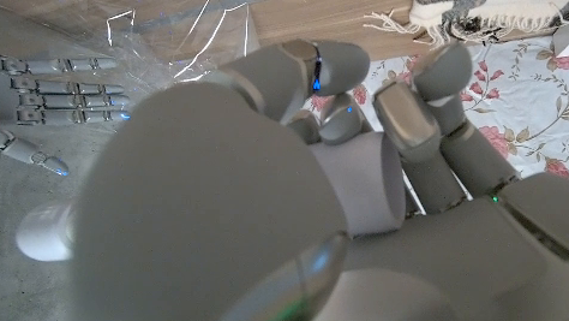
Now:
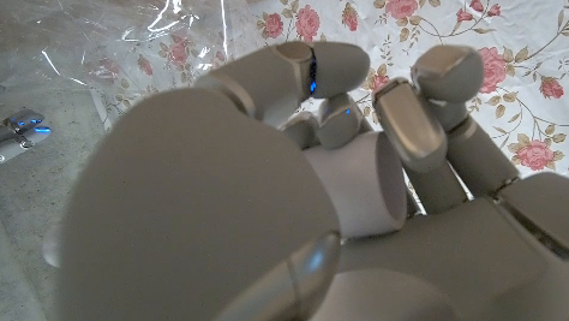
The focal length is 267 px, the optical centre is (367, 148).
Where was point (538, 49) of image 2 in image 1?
[539, 131]
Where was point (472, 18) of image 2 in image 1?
[472, 99]
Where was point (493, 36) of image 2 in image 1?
[494, 116]
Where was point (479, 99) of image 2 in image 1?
hidden
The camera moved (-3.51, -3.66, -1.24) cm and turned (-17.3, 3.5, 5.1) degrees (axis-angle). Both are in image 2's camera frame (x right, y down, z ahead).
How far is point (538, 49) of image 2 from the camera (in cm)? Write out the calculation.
In image 1: (539, 131)
Lens distortion: small, but non-square pixels can throw off triangulation
Estimated depth ≈ 48.1 cm
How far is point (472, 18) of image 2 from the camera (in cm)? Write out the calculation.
In image 1: (472, 99)
Lens distortion: small, but non-square pixels can throw off triangulation
Estimated depth ≈ 49.6 cm
